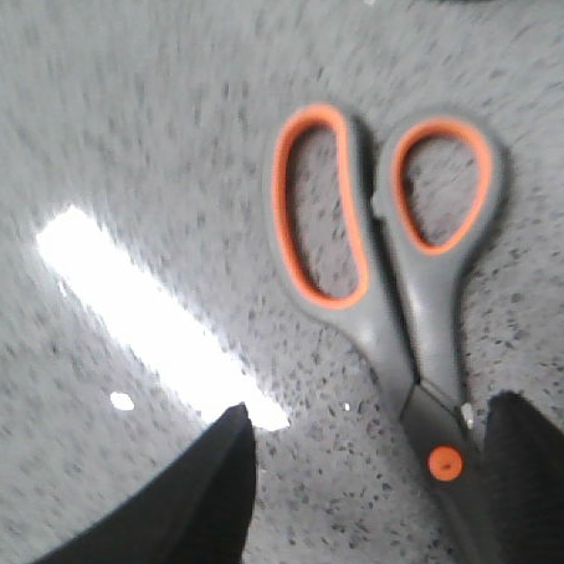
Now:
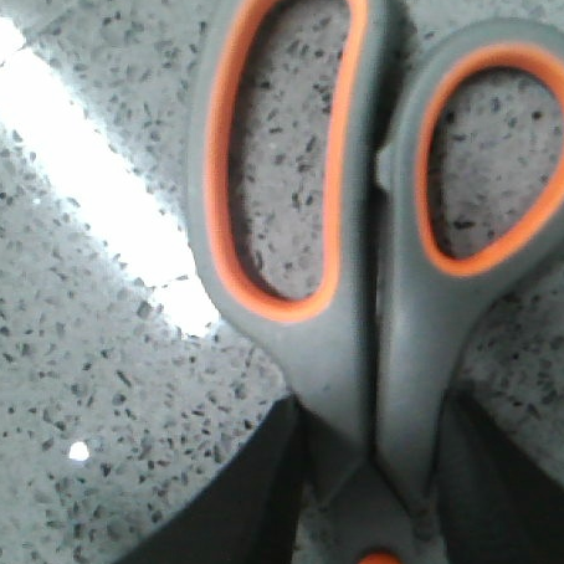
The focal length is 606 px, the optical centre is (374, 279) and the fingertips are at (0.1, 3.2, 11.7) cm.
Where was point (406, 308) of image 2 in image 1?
[413, 280]
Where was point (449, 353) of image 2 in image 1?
[446, 301]
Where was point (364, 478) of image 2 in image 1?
[417, 394]
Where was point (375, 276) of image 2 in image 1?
[389, 268]
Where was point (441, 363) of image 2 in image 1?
[444, 308]
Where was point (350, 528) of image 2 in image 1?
[418, 433]
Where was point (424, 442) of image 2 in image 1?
[450, 363]
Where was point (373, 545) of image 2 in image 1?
[435, 442]
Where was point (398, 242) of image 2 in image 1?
[397, 243]
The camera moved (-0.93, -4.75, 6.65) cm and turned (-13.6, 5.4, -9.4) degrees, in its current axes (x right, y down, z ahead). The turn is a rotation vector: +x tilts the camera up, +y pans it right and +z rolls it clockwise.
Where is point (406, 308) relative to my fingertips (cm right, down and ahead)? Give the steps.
In image 1: (413, 280)
Lens distortion: small
Without the rotation = (413, 280) rotated by (13.6, -5.4, 9.4) degrees = (367, 136)
Disparity in y = 136 - 308 = -172 px
Pixels from centre = 136 - 279 = -143 px
Depth = (focal length * move down - pixels from centre * move ahead) / disparity = (606 * (-4.75) - (-143) * 6.65) / (-172) = (-2878.5 - (-950.95)) / (-172) = -1927.55 / (-172) = 11.2 cm
Right of the camera = (x - centre x) * depth / focal length = (406 - 374) * 11.2 / 606 = 0.6 cm
Down from the camera = (y - centre y) * depth / focal length = (308 - 279) * 11.2 / 606 = 0.5 cm
Offset = (right, down, depth) - fingertips = (0.6, 0.5, 11.2) - (0.1, 3.2, 11.7) = (0.5, -2.7, -0.5) cm
Between the fingers? no
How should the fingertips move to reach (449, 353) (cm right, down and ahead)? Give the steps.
In image 1: (446, 301)
Lens distortion: small
Without the rotation = (446, 301) rotated by (13.6, -5.4, 9.4) degrees = (397, 163)
Disparity in y = 163 - 353 = -190 px
Pixels from centre = 163 - 279 = -116 px
Depth = (focal length * move down - pixels from centre * move ahead) / disparity = (606 * (-4.75) - (-116) * 6.65) / (-190) = (-2878.5 - (-771.4)) / (-190) = -2107.1 / (-190) = 11.1 cm
Right of the camera = (x - centre x) * depth / focal length = (449 - 374) * 11.1 / 606 = 1.4 cm
Down from the camera = (y - centre y) * depth / focal length = (353 - 279) * 11.1 / 606 = 1.4 cm
Offset = (right, down, depth) - fingertips = (1.4, 1.4, 11.1) - (0.1, 3.2, 11.7) = (1.3, -1.8, -0.6) cm
Between the fingers? no
